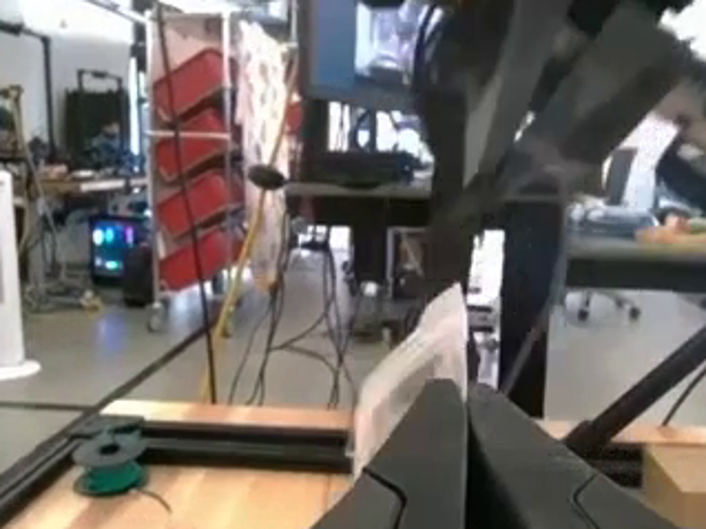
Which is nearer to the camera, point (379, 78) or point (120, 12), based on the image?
point (379, 78)

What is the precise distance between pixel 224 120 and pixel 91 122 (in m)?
1.844

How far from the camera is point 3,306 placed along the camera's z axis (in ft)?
11.162

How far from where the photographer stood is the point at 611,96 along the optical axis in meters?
0.235

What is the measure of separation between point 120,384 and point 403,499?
347.6 centimetres

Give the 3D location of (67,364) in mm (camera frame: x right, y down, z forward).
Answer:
(-1402, 495, 3594)

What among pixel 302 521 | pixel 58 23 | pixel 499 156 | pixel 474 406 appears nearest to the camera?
pixel 474 406

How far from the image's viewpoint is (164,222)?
3818 mm

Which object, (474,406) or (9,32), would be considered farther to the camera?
(9,32)

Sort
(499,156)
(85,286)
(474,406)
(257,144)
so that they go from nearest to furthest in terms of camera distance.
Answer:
(474,406), (499,156), (257,144), (85,286)

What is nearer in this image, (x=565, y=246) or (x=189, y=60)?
(x=565, y=246)

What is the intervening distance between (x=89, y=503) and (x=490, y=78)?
606 millimetres

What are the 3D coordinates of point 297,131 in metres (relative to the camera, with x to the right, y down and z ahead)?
(-0.087, -0.213, 1.172)

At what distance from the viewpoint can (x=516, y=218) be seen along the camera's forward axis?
109.2 cm

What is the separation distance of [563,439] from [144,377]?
2873mm

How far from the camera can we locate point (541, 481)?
0.071 metres

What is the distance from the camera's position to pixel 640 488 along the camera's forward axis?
2.347ft

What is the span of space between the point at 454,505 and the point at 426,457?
0.035ft

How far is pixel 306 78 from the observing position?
1.043 m

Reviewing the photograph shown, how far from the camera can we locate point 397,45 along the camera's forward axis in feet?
3.748

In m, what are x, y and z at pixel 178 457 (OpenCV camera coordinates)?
(-0.185, 0.205, 0.764)

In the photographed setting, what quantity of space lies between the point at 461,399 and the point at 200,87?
147.99 inches

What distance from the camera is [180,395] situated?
312.4 cm
